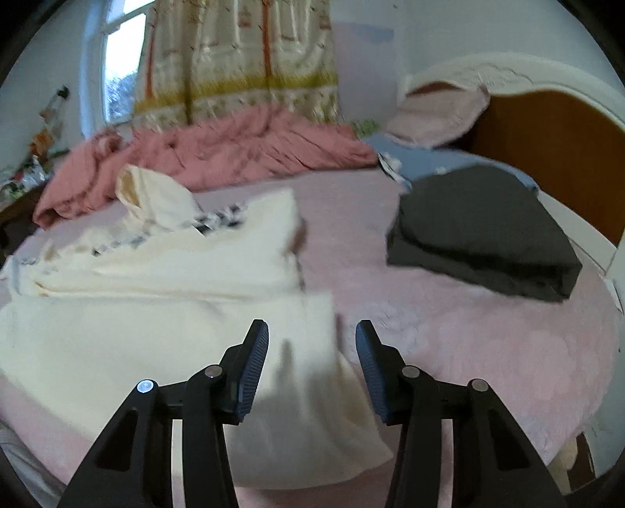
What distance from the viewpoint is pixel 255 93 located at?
1.00 metres

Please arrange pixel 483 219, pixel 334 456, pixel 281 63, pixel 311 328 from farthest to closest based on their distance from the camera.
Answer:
pixel 281 63 → pixel 483 219 → pixel 311 328 → pixel 334 456

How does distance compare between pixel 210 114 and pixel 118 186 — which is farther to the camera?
pixel 210 114

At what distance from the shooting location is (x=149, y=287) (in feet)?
0.72

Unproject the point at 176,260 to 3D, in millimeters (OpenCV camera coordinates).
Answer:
(-167, -5, 264)

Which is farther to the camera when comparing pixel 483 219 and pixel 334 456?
pixel 483 219

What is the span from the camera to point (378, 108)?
47.70 inches

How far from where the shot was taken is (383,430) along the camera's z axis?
0.13 metres

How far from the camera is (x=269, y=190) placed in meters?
0.55

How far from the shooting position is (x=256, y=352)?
9.5 centimetres

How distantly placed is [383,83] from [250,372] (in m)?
1.60

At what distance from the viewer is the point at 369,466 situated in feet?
0.30

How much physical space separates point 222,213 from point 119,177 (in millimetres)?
397

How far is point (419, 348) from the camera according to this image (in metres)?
0.18

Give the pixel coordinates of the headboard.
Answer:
(546,129)

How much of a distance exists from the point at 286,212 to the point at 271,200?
0.04m

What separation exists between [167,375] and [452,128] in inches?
36.27

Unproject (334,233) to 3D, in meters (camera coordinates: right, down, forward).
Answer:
(0.036, -0.048, 0.369)

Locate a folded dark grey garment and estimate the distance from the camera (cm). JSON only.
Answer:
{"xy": [484, 239], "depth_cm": 22.8}
